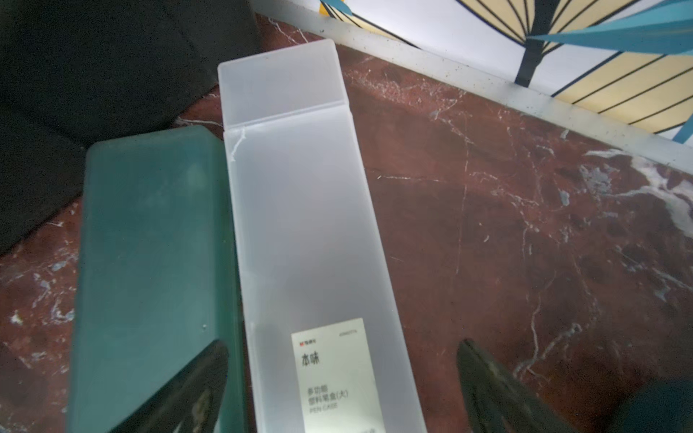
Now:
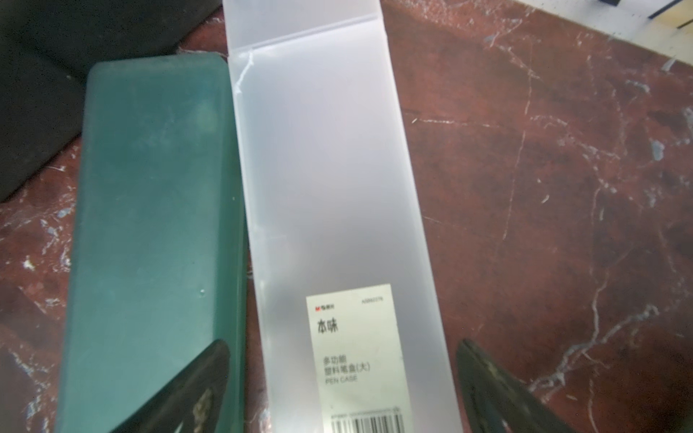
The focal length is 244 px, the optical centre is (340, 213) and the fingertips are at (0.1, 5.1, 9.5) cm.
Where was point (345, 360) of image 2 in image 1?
[326, 389]
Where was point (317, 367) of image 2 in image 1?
[302, 398]
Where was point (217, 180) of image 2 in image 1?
[210, 229]
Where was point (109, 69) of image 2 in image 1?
[106, 147]
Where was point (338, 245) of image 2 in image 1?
[317, 287]
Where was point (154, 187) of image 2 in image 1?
[153, 241]
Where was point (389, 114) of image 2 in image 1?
[356, 177]
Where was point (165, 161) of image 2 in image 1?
[162, 218]
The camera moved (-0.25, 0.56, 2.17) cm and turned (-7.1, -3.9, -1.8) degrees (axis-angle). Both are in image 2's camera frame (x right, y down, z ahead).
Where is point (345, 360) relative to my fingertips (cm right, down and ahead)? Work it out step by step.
Same point in image 1: (326, 389)
Lens distortion: small, but non-square pixels can throw off triangulation
Depth by eye ≈ 9.6 cm
Right of the camera ≈ 0.2 cm
Down from the camera ≈ 5.4 cm
Offset = (right, down, depth) - fingertips = (0.2, 5.4, 9.6) - (0.1, 5.1, 9.5) = (0.1, 0.3, 0.1) cm
Between the fingers? yes
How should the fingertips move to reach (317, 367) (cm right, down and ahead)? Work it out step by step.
Same point in image 1: (302, 398)
Lens distortion: small, but non-square pixels can throw off triangulation
Depth by eye ≈ 9.6 cm
Right of the camera ≈ -0.9 cm
Down from the camera ≈ 5.7 cm
Offset = (right, down, depth) - fingertips = (-0.9, 5.7, 9.6) - (0.1, 5.1, 9.5) = (-1.0, 0.6, 0.1) cm
Between the fingers? yes
